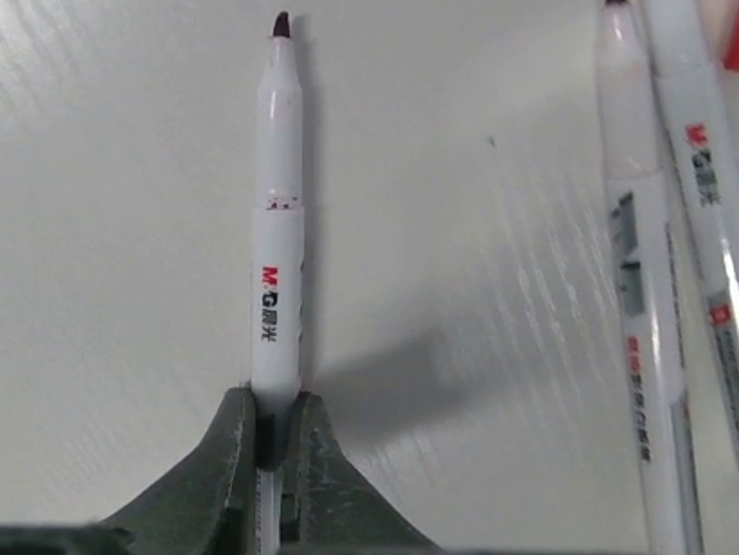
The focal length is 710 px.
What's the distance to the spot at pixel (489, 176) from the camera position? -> 0.136 m
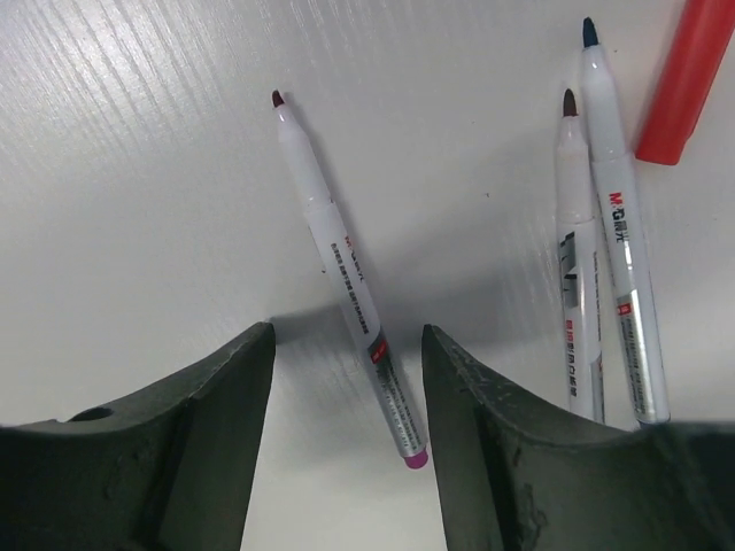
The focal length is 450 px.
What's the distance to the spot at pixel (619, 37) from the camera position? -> 0.116 m
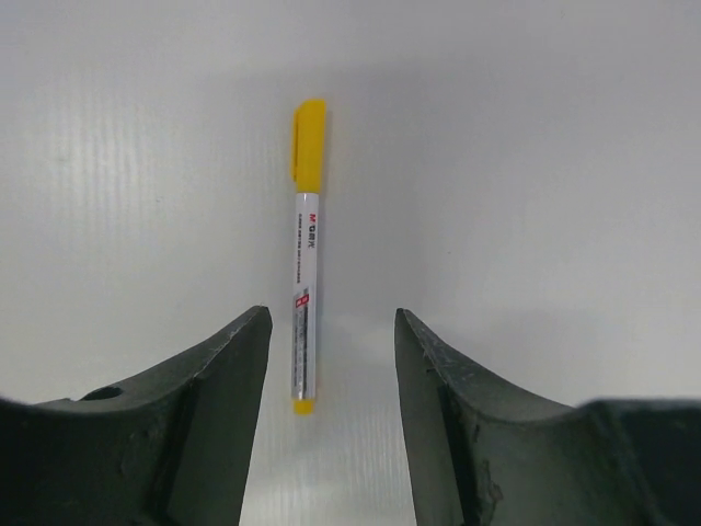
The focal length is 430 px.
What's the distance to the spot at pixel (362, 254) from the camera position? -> 0.201 m
